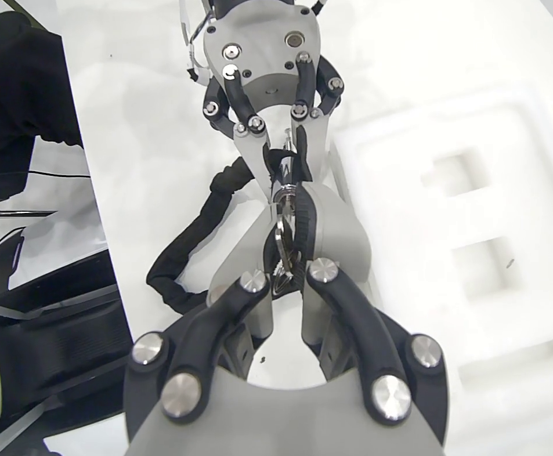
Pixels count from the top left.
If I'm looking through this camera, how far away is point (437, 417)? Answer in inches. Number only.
2.5
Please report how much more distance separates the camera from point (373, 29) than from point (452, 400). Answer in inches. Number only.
3.1
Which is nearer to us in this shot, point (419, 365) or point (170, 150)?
point (419, 365)
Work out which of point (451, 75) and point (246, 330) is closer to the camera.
point (246, 330)
